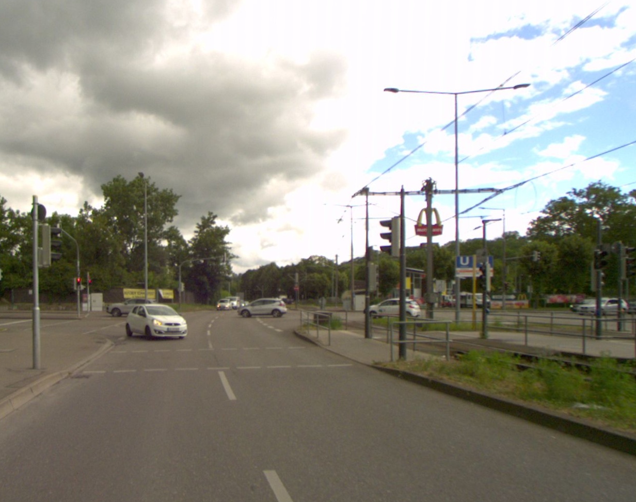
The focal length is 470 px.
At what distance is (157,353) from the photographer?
45.6ft

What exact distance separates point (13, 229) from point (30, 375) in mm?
45912

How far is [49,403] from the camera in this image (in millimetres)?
6857

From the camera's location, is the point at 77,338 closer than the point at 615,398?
No

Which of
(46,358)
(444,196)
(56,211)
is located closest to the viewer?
(46,358)

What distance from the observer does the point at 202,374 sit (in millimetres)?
10332

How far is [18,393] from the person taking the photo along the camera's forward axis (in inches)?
260

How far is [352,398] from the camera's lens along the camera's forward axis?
8142 mm

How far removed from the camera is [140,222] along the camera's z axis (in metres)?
60.3

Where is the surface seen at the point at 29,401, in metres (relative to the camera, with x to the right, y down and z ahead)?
(-4.61, 2.39, 6.48)

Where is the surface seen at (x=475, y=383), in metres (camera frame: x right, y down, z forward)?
(2.49, 2.27, 8.75)

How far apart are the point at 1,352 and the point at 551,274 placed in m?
65.6

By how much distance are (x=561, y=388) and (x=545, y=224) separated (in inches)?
3045

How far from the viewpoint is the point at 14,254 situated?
4582cm

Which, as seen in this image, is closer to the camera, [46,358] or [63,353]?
[46,358]

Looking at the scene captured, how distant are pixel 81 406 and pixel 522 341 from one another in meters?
16.2

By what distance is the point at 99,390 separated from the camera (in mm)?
8120

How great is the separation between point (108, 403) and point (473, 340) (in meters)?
14.9

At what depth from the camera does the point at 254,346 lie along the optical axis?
646 inches

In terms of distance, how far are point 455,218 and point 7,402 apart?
83.2 feet

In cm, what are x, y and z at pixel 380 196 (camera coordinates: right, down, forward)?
(292, -285, 2797)

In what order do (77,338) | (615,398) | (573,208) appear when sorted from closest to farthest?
1. (615,398)
2. (77,338)
3. (573,208)

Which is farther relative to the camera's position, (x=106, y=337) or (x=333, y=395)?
(x=106, y=337)
